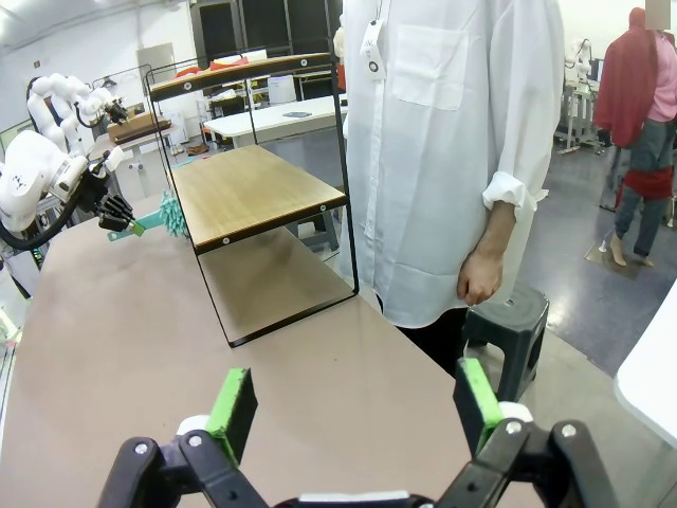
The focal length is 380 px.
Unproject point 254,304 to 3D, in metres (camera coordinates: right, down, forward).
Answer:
(-0.132, 0.061, 0.581)

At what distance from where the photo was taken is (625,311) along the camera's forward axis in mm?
1498

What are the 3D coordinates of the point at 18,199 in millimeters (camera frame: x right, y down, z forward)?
(-592, -121, 514)

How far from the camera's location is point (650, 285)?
5.306ft

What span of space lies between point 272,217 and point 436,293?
15.48 inches

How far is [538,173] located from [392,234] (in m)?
0.284

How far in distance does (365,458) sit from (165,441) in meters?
0.228

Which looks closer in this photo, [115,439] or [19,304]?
[115,439]

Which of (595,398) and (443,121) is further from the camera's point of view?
(595,398)

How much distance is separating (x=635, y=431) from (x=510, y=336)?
68.0cm

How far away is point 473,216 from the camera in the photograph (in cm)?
62.2

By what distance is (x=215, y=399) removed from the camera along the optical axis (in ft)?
1.402

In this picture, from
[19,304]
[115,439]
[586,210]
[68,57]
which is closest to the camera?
[115,439]

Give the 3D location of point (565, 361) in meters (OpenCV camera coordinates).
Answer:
(0.928, 0.395, 1.336)

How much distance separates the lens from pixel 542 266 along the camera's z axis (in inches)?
75.38

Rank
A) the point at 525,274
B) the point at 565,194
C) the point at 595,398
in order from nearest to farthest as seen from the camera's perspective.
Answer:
the point at 595,398 < the point at 525,274 < the point at 565,194

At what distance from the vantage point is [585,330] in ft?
4.791

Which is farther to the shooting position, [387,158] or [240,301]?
[387,158]

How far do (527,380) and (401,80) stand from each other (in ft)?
3.753

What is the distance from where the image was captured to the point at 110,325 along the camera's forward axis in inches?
22.13

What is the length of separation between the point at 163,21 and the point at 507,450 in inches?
272.11

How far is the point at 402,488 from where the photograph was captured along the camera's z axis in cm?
31.4

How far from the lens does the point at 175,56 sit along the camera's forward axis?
526.9 cm
